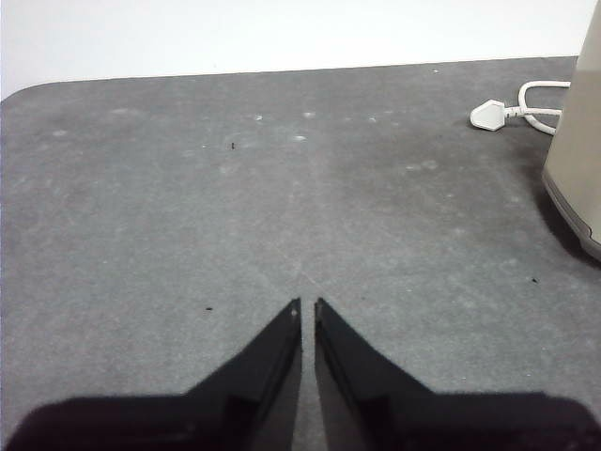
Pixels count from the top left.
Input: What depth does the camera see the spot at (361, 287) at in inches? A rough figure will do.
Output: 11 in
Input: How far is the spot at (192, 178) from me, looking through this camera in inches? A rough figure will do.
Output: 16 in
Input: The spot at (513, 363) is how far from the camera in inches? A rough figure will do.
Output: 9 in
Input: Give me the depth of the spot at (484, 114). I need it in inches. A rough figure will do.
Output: 19 in
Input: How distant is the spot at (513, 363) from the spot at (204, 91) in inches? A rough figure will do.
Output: 21 in
